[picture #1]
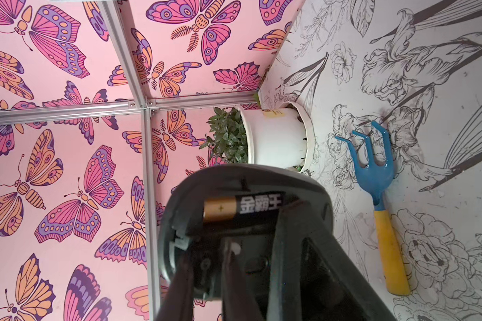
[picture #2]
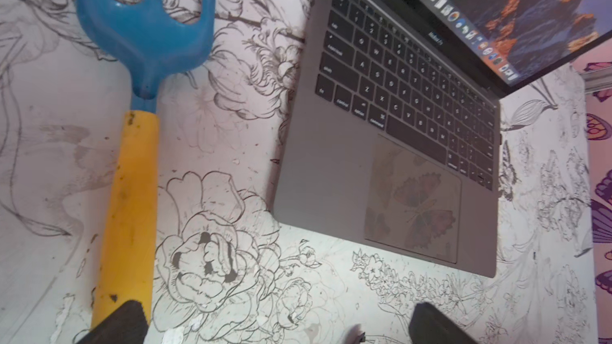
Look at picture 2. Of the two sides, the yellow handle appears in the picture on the left.
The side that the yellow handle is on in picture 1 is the right.
